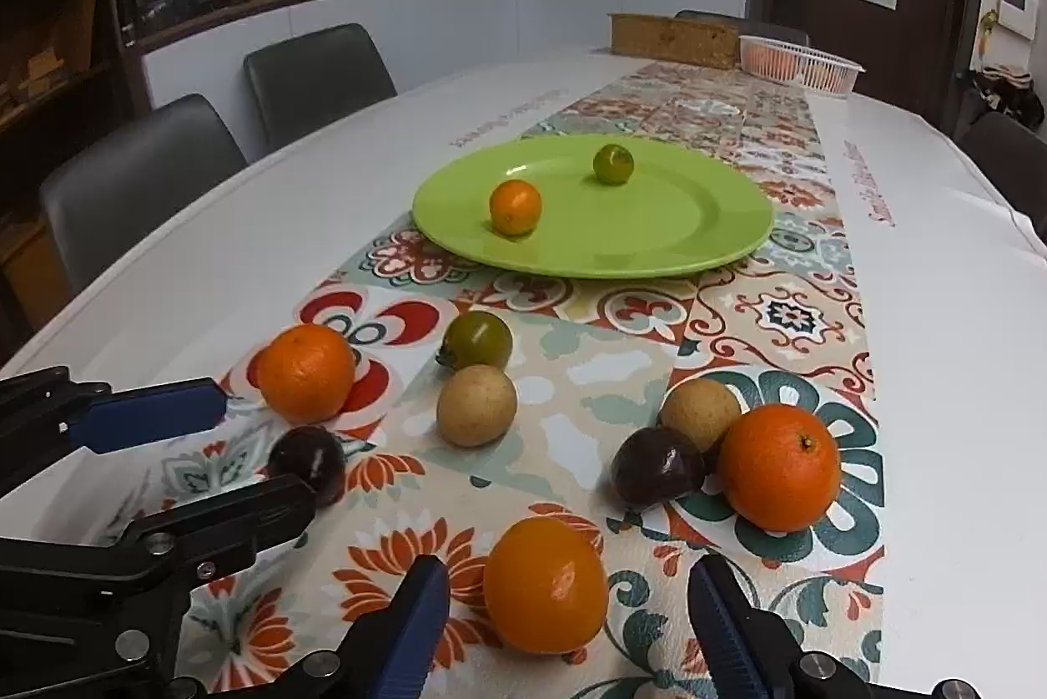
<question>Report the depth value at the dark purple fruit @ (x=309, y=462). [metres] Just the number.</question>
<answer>0.151</answer>
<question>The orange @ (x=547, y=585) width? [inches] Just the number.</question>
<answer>1.2</answer>
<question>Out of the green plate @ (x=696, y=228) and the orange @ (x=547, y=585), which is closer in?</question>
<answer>orange</answer>
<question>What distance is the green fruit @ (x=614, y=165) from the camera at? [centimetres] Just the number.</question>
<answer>31.2</answer>
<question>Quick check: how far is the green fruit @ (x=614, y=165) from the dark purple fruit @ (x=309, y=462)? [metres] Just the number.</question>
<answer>0.271</answer>
